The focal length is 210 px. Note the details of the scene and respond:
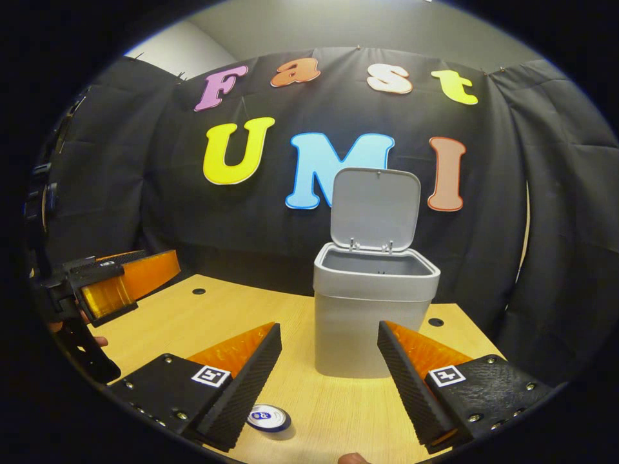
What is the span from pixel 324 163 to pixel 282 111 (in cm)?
30.5

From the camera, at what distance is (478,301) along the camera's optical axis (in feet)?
1.912

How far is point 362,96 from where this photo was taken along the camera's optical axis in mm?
579

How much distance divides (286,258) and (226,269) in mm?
267

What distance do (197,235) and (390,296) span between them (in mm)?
767

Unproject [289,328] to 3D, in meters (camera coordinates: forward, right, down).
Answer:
(0.495, -0.061, 0.295)

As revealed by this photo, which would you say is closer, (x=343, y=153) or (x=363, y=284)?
(x=363, y=284)

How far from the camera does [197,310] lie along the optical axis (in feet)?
1.688

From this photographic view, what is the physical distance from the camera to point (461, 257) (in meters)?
0.599

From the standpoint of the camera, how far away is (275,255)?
0.716 meters

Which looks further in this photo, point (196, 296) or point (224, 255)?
point (224, 255)

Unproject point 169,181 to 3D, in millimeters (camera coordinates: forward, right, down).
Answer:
(741, -634, -259)

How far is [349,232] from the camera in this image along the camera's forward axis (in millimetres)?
460

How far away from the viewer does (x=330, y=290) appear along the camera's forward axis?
286 millimetres

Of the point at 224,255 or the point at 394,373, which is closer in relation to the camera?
the point at 394,373

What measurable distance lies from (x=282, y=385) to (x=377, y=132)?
2.708ft

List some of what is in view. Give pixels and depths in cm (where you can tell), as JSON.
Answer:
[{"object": "pop can", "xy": [267, 417]}, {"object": "garbage bin", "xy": [373, 322], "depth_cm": 28.5}, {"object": "tabletop", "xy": [187, 322], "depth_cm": 44.2}]

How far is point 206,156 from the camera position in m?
0.693
